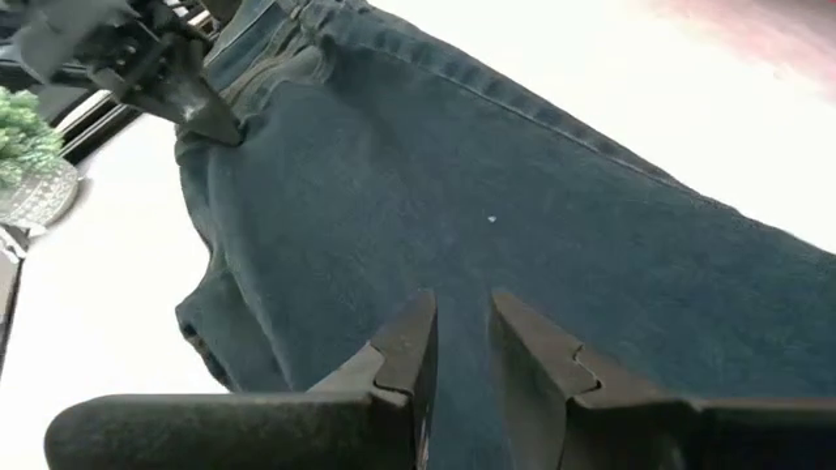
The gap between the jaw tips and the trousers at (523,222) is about 14 centimeters.
